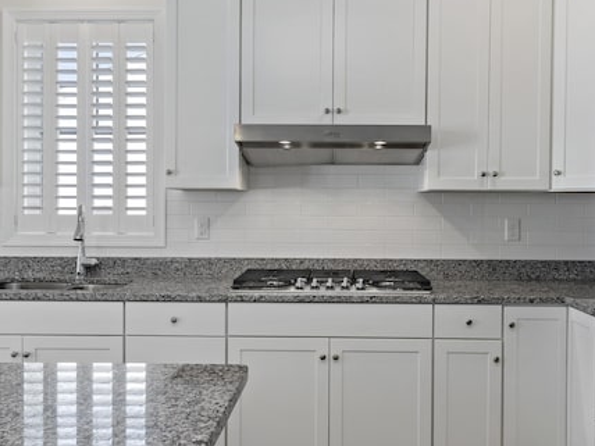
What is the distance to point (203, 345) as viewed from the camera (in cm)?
282

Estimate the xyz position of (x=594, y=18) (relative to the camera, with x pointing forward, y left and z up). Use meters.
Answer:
(2.77, -1.32, 0.91)

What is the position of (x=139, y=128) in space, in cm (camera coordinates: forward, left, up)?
(346, 84, 50)

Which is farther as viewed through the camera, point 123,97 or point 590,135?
point 123,97

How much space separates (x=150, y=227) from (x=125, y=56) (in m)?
0.92

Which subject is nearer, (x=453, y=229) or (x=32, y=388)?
(x=32, y=388)

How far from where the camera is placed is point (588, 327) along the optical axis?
248cm

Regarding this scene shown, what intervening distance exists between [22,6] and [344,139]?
1940 mm

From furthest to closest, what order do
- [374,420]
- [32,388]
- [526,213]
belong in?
[526,213]
[374,420]
[32,388]

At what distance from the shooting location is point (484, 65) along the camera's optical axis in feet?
9.70

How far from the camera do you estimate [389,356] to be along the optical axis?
2.76m

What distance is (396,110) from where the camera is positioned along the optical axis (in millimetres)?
2980

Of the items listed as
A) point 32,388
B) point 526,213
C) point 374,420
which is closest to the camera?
point 32,388

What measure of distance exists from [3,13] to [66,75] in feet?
1.53

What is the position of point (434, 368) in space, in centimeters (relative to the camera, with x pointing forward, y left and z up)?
(275, -59, -63)

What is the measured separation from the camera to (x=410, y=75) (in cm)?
297

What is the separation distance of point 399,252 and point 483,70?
1018 mm

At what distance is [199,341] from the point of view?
282 centimetres

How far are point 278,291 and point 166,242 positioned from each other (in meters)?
0.91

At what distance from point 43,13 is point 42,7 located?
5 centimetres

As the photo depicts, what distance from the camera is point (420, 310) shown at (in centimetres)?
274

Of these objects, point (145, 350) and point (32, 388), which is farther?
point (145, 350)

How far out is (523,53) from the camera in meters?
2.94
